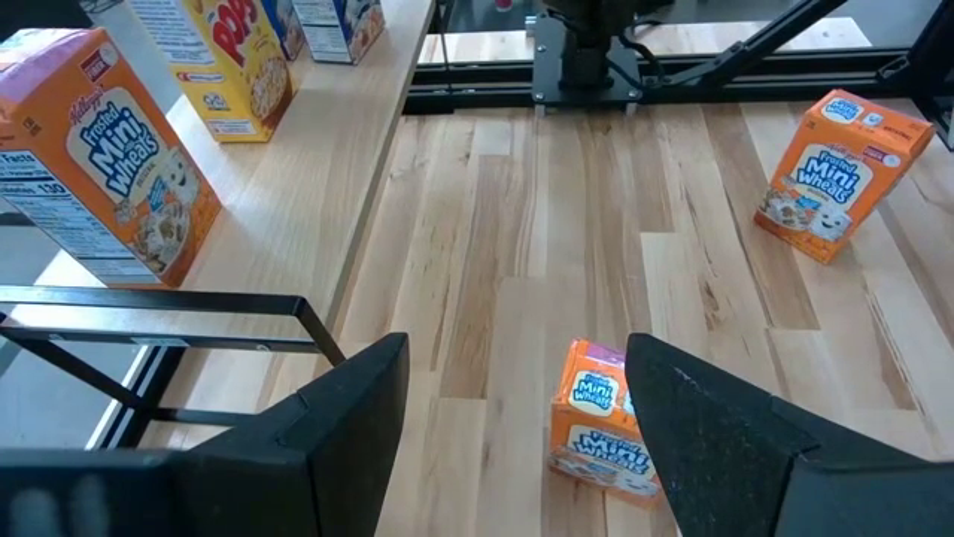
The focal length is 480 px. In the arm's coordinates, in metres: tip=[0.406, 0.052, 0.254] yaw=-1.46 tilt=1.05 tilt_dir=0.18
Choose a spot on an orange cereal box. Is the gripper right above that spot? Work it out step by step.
Orange cereal box: at (105, 181)
Where the gripper would land: below the image
Offset right in the image ≈ -0.196 m
Offset up in the image ≈ 0.125 m
Image right, in the arm's axes = (cos(yaw), sin(yaw)) = (cos(-1.46), sin(-1.46)) = (0.111, -0.994)
Image up, in the arm's axes = (-sin(yaw), cos(yaw)) = (0.994, 0.111)
Move = offset right * image right + offset up * image up = -0.196 * (0.111, -0.994) + 0.125 * (0.994, 0.111) = (0.102, 0.209) m
Target = tip + move = (0.406, 0.052) + (0.102, 0.209) = (0.508, 0.261) m
Length of the move = sqrt(0.102^2 + 0.209^2) = 0.233 m
Lined up (within 0.02 m)? 0.233 >= 0.02, so no
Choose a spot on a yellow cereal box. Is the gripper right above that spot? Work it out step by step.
Yellow cereal box: at (213, 35)
Where the gripper would land: below the image
Offset right in the image ≈ -0.180 m
Offset up in the image ≈ 0.248 m
Image right, in the arm's axes = (cos(yaw), sin(yaw)) = (cos(-1.46), sin(-1.46)) = (0.111, -0.994)
Image up, in the arm's axes = (-sin(yaw), cos(yaw)) = (0.994, 0.111)
Move = offset right * image right + offset up * image up = -0.180 * (0.111, -0.994) + 0.248 * (0.994, 0.111) = (0.227, 0.206) m
Target = tip + move = (0.406, 0.052) + (0.227, 0.206) = (0.633, 0.258) m
Length of the move = sqrt(0.227^2 + 0.206^2) = 0.307 m
Lined up (within 0.02 m)? 0.307 >= 0.02, so no
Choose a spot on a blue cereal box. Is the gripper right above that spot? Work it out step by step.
Blue cereal box: at (333, 24)
Where the gripper would land: below the image
Offset right in the image ≈ -0.140 m
Offset up in the image ≈ 0.353 m
Image right, in the arm's axes = (cos(yaw), sin(yaw)) = (cos(-1.46), sin(-1.46)) = (0.111, -0.994)
Image up, in the arm's axes = (-sin(yaw), cos(yaw)) = (0.994, 0.111)
Move = offset right * image right + offset up * image up = -0.140 * (0.111, -0.994) + 0.353 * (0.994, 0.111) = (0.335, 0.178) m
Target = tip + move = (0.406, 0.052) + (0.335, 0.178) = (0.741, 0.230) m
Length of the move = sqrt(0.335^2 + 0.178^2) = 0.379 m
Lined up (within 0.02 m)? 0.379 >= 0.02, so no
